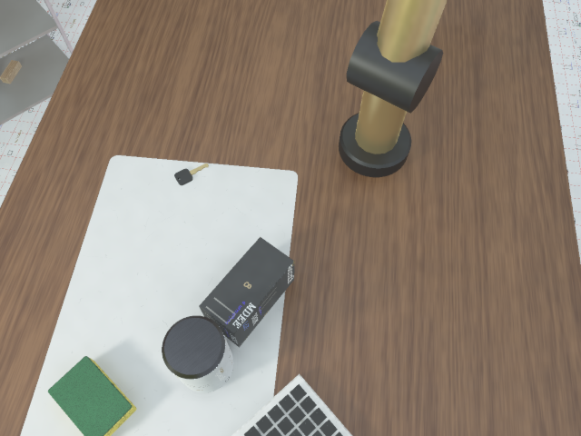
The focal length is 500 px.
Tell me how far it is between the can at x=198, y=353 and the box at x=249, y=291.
Approx. 4.3 inches
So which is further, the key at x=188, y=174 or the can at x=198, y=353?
The key
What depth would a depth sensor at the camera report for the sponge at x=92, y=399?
Approx. 24.8 inches
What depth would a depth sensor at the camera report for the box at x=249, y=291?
Approx. 25.6 inches
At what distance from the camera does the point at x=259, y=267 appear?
Approx. 26.2 inches
